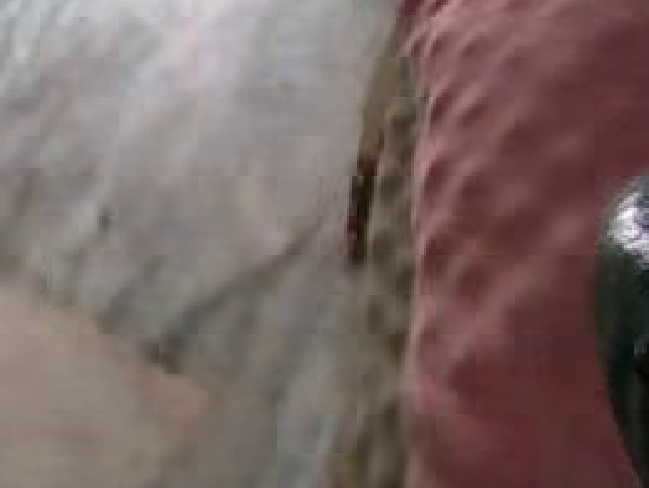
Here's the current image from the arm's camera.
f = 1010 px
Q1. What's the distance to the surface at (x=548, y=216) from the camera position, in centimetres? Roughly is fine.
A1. The camera is 27 centimetres from the surface at (x=548, y=216).

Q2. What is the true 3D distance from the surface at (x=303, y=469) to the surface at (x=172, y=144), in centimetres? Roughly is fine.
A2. Just about 30 centimetres.

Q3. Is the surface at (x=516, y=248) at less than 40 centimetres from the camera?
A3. yes

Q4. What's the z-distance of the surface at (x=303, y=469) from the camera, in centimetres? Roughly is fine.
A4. Looks like 68 centimetres.

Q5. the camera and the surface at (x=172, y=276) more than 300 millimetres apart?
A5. yes

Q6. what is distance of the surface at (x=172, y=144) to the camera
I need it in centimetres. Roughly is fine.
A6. 83 centimetres.

